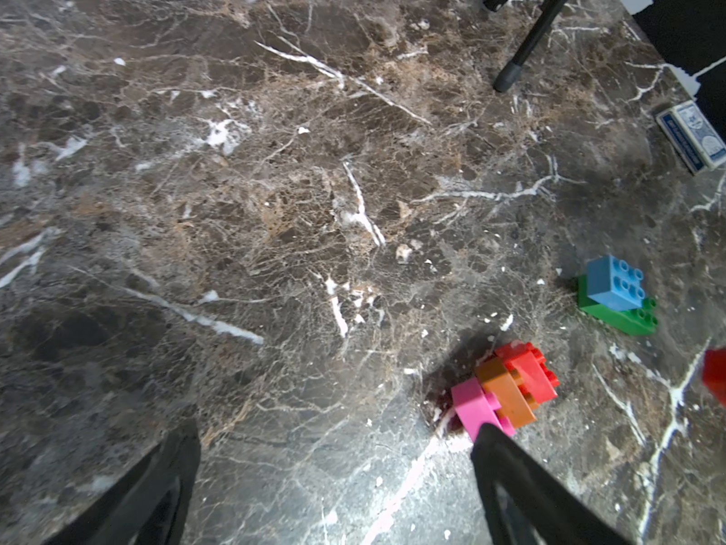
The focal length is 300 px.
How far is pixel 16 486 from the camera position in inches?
4.98

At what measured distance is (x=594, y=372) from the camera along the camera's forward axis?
289 millimetres

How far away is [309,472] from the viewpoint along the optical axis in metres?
0.18

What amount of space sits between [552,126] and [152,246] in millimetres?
423

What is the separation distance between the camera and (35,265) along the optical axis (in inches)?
5.88

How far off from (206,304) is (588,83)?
532mm

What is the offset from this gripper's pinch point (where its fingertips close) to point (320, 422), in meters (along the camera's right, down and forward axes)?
(-0.017, 0.038, 0.092)

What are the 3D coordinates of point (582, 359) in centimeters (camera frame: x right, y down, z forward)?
(18.7, 7.0, 28.8)

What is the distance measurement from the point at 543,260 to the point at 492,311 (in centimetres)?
8.4

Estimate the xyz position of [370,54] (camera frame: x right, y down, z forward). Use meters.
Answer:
(0.006, -0.199, 0.295)

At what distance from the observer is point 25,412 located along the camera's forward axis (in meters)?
0.13

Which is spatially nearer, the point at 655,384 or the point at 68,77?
the point at 68,77

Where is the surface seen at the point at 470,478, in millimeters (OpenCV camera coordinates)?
(70, 129, 217)

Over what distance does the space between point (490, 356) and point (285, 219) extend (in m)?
0.18

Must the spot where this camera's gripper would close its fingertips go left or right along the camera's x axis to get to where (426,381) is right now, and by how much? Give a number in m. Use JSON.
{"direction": "right", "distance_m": 0.054}

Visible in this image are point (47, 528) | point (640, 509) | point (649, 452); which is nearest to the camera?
point (47, 528)

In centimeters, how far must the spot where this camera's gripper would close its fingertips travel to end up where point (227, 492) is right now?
10.9

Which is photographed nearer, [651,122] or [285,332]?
[285,332]

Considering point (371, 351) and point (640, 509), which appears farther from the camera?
point (640, 509)

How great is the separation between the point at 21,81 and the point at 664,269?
0.59 metres

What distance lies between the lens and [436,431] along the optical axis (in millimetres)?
217

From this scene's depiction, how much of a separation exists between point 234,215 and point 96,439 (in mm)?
138

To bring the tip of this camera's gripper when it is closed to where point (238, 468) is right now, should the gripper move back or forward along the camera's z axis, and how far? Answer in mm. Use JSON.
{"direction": "forward", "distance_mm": 69}

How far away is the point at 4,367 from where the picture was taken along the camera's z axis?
135 millimetres

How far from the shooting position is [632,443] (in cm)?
28.2

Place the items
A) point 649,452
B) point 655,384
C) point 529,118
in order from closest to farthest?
point 649,452, point 655,384, point 529,118

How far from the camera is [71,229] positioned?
0.16 meters
